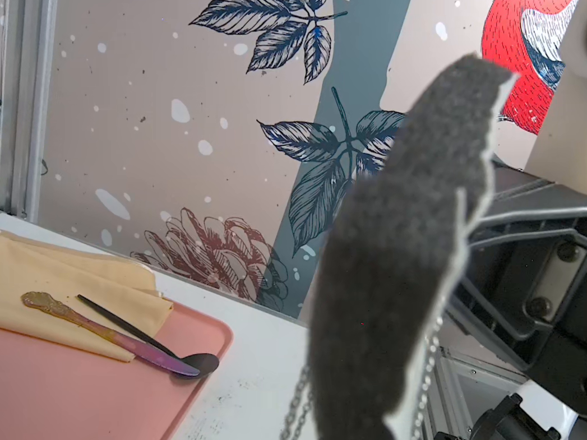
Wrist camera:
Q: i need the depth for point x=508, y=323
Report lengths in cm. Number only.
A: 11.8
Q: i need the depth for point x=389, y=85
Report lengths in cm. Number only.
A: 57.3
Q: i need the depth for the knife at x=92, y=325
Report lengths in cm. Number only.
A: 51.6
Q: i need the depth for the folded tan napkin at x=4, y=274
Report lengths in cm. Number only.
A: 55.2
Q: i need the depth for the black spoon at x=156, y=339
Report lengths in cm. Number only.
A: 53.0
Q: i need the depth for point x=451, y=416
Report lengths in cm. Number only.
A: 55.1
